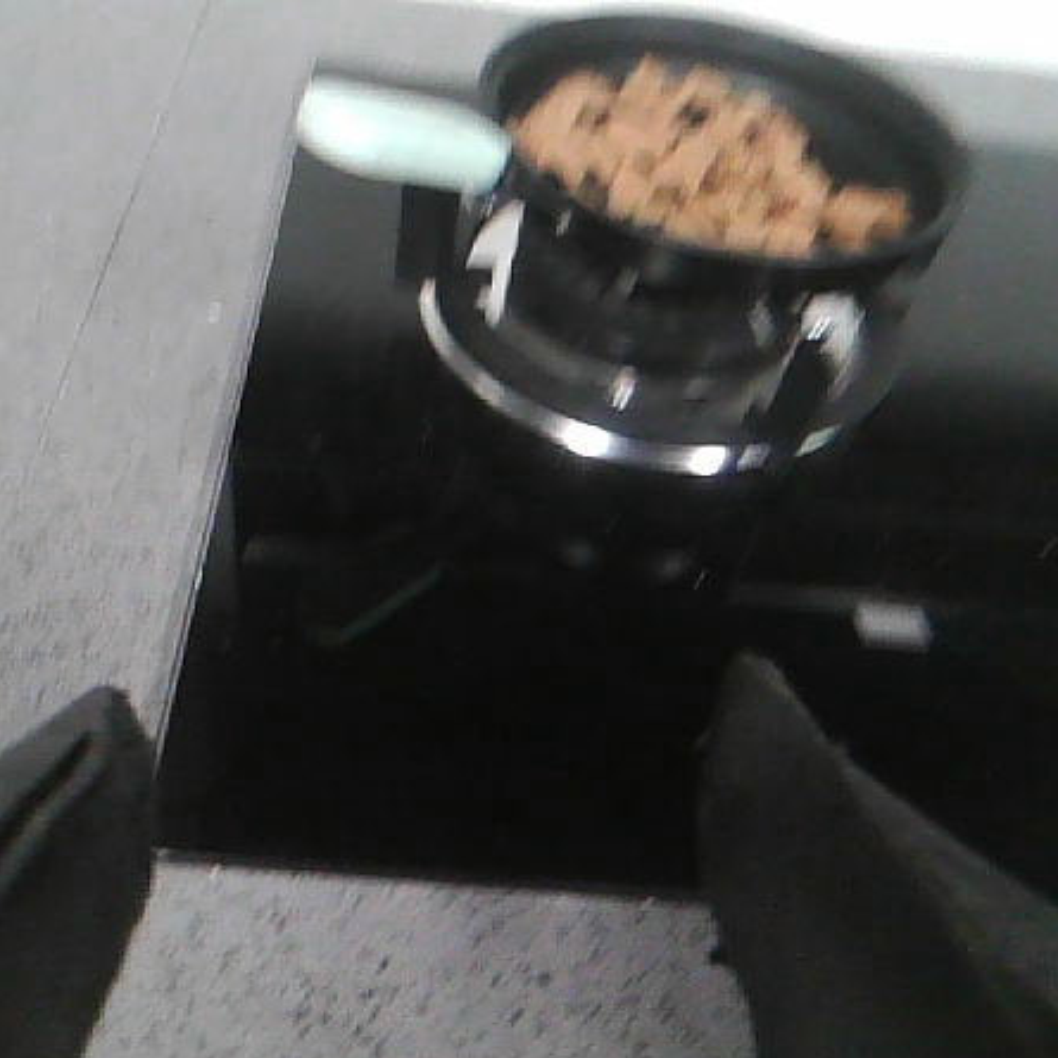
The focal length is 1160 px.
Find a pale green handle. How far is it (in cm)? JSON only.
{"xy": [376, 131], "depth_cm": 29.5}
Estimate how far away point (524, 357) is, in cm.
40.2
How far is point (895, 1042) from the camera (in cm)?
8.2
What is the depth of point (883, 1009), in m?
0.084
